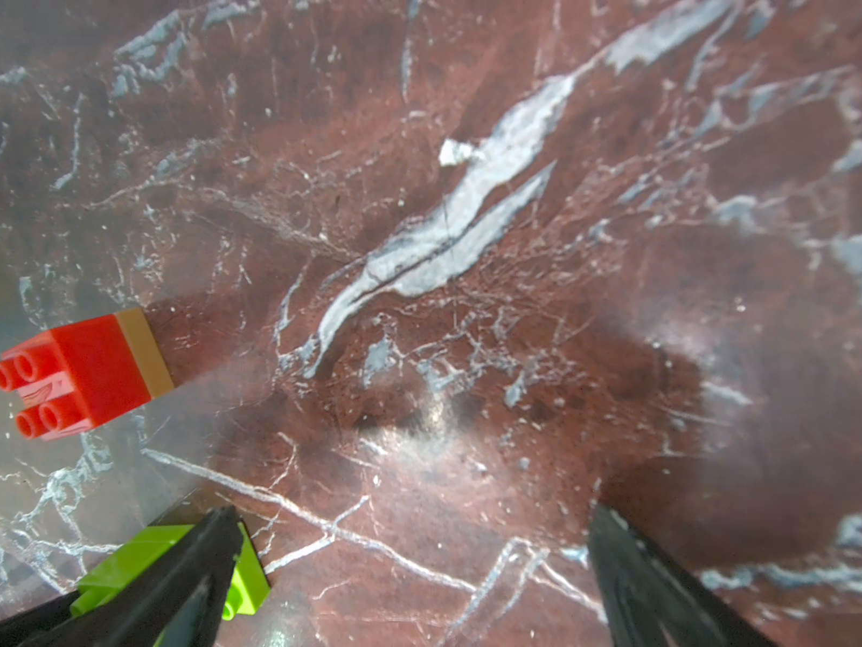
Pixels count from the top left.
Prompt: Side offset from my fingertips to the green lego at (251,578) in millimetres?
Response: 65 mm left

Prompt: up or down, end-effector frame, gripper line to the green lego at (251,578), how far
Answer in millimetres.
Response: 66 mm down

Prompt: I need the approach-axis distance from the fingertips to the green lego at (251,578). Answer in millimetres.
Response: around 25 mm

